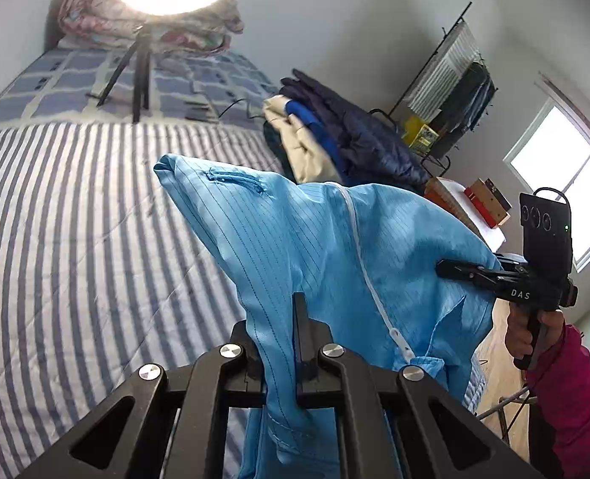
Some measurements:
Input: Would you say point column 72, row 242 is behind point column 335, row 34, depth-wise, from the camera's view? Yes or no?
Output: no
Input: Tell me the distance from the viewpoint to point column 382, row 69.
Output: 177.5 centimetres
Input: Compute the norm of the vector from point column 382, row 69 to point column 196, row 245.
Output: 222.7 centimetres
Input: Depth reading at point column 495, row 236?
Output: 170.9 centimetres
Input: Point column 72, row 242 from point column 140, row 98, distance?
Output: 32.9 centimetres
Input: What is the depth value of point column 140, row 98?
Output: 38.4 centimetres
